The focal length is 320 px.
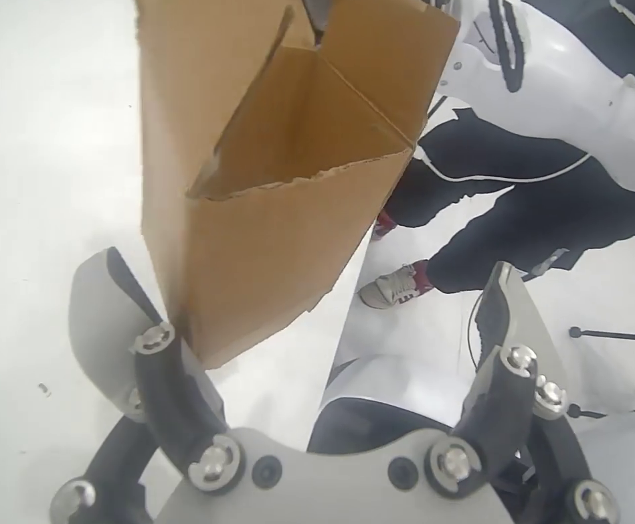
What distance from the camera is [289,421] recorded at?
0.293 meters

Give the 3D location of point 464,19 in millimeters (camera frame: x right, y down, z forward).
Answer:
(110, -183, 222)

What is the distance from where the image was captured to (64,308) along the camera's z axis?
0.268 meters

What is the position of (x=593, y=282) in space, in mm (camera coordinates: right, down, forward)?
(1915, 148, 2052)

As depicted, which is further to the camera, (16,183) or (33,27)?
(33,27)

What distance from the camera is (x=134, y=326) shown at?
8.8 centimetres

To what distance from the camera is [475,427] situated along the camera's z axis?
68mm

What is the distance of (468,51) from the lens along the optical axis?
9.93 inches

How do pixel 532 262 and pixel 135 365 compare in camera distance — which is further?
pixel 532 262

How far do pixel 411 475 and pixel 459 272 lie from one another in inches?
37.75

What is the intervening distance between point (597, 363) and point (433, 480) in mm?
2313

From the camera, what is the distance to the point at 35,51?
14.34 inches

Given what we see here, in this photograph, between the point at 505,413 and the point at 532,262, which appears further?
the point at 532,262

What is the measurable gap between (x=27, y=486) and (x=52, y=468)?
0.017 meters

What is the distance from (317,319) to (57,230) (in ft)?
0.849

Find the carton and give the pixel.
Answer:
(269, 164)

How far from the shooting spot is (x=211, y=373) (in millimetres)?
287

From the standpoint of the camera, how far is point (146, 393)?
74mm
